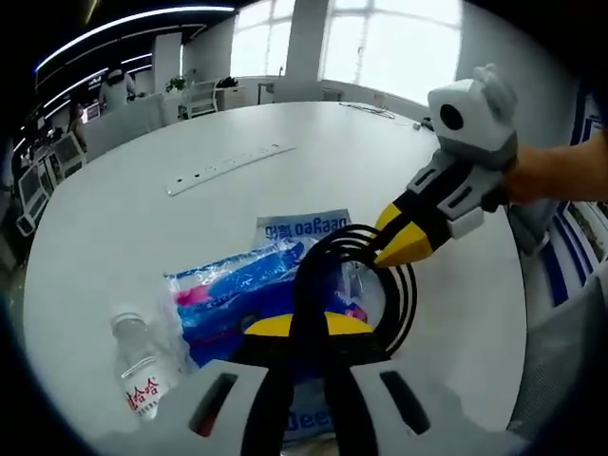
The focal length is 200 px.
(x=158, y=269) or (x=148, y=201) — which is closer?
(x=158, y=269)

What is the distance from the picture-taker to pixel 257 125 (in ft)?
1.83

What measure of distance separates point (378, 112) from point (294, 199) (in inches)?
53.19

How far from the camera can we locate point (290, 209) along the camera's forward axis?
0.26 metres

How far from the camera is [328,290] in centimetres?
14.2

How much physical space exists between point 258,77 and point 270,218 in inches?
147.86

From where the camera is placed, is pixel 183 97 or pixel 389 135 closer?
pixel 389 135

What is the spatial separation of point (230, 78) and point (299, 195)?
3.42 metres

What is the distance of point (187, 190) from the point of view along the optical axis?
10.59 inches

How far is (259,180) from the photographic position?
309 millimetres

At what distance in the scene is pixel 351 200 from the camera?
0.960 feet

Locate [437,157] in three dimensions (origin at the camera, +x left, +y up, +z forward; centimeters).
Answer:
(-12.8, 6.9, 16.2)

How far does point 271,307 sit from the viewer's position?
0.425 ft

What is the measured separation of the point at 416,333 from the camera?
0.483ft

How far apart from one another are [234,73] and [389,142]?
168.87 inches

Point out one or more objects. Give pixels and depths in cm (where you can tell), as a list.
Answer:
- blue-and-pink plastic packet [237, 294]: 12.5 cm
- round white bench [142, 209]: 22.5 cm
- coiled black cable [366, 275]
- clear plastic bottle [141, 366]

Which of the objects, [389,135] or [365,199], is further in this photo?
[389,135]

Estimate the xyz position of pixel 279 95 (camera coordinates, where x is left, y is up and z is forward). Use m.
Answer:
(0.230, 1.003, 1.290)
